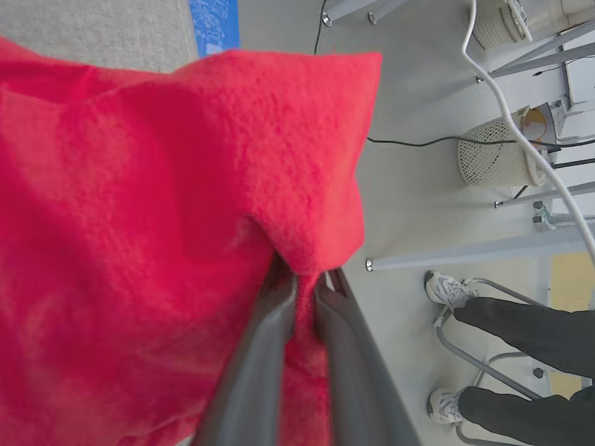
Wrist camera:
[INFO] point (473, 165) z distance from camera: 129.9 centimeters
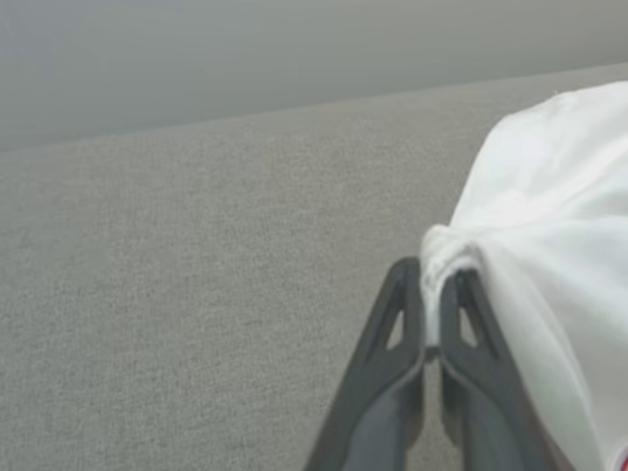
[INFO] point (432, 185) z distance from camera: 39.2 centimeters
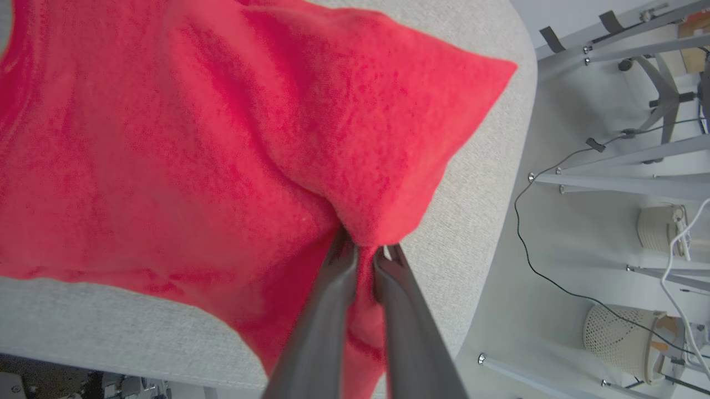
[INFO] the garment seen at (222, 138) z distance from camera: 10.3 centimeters
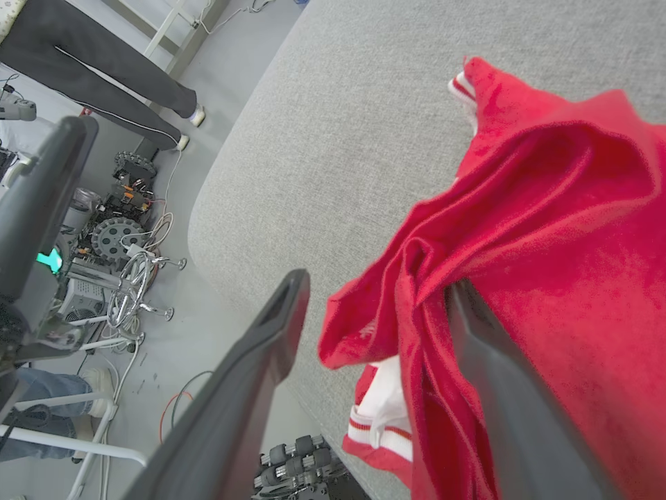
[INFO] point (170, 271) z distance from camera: 179.0 centimeters
